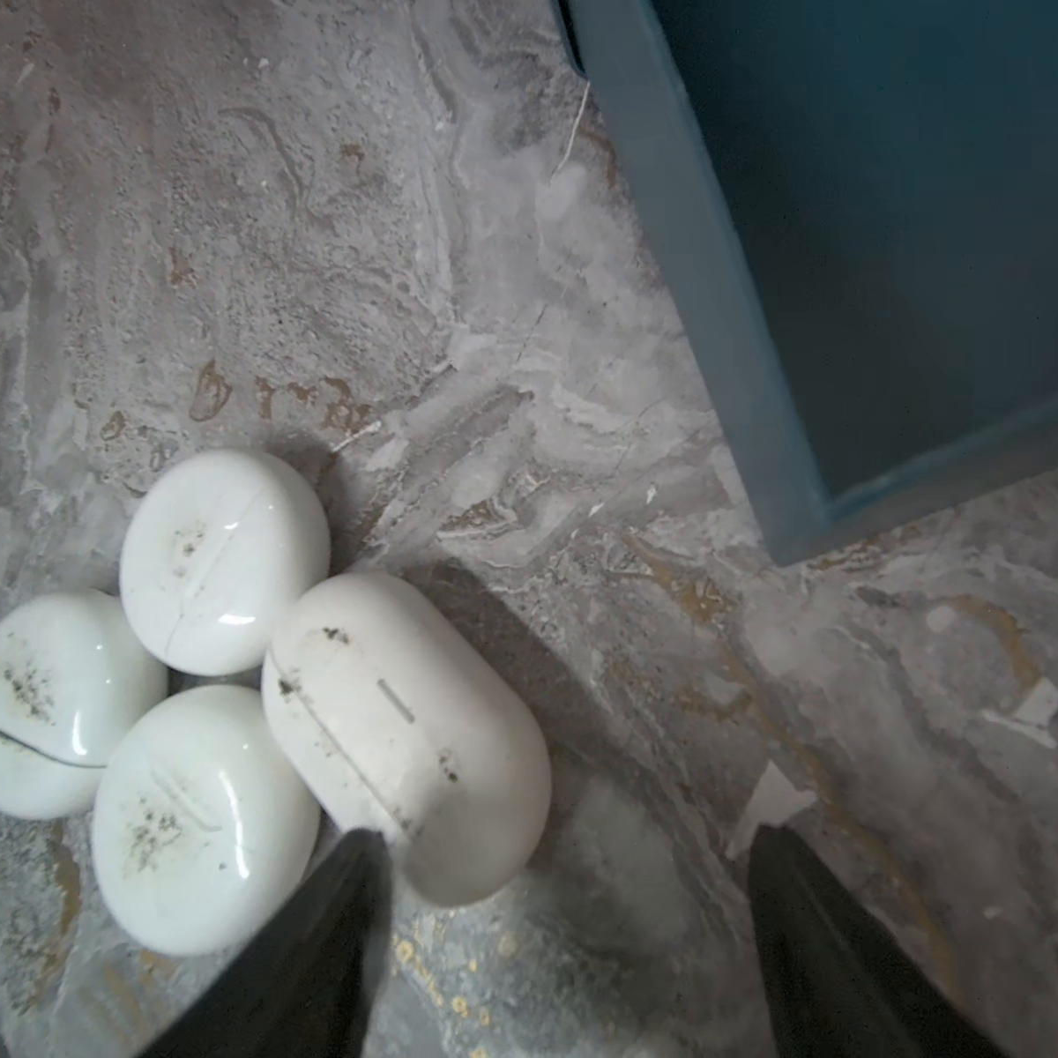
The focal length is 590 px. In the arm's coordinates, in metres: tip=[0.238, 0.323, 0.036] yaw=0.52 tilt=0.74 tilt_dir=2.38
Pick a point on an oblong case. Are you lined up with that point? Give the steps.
Oblong case: pixel (403, 725)
Where the gripper would land, going straight down: (608, 823)
Gap right in the picture: about -0.032 m
Gap up in the picture: about 0.018 m
Picture right, in the arm's axes = (cos(yaw), sin(yaw)) = (cos(0.52), sin(0.52)) = (0.868, 0.497)
Picture up, in the arm's axes = (-sin(yaw), cos(yaw)) = (-0.497, 0.868)
Move = gap right * picture right + gap up * picture up = -0.032 * (0.868, 0.497) + 0.018 * (-0.497, 0.868) = (-0.037, 0.000) m
New position = tip + move = (0.238, 0.323) + (-0.037, 0.000) = (0.201, 0.323) m
Distance to move = sqrt((-0.037)^2 + 0.000^2) = 0.037 m
Lined up (within 0.02 m)? 0.037 >= 0.02, so no
